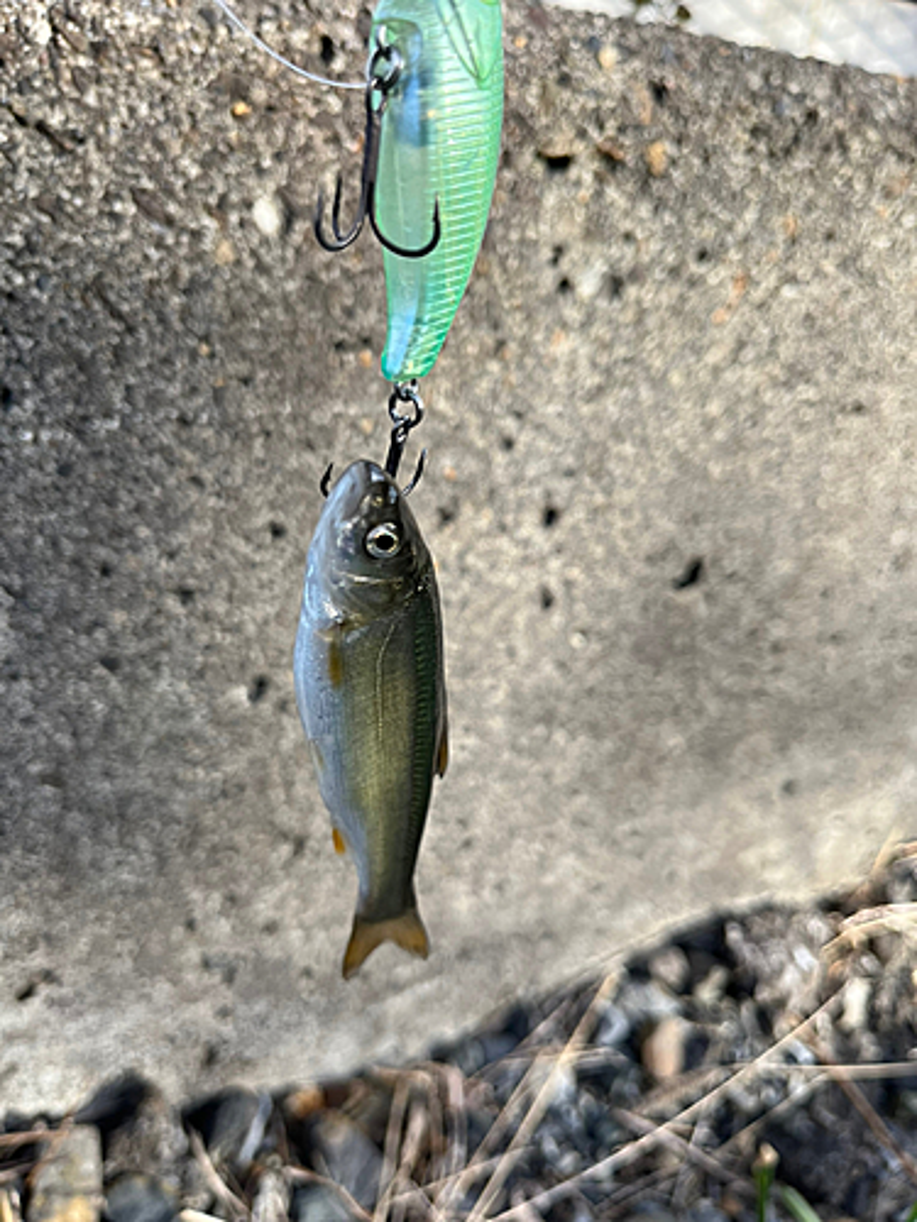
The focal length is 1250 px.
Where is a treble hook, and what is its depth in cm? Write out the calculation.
Location: (372, 169)
Edge pixels: (355, 240), (382, 47)
Size in pixels = √((382 − 355)² + (240 − 47)²) = 195 px
Actual size ≈ 2.5 cm
Depth = focal length × actual size ÷ size in pixels = 1250 × 2.5 ÷ 195 = 16.0 cm
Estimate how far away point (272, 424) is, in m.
0.224
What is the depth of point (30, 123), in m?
0.192
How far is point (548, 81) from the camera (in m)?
0.216
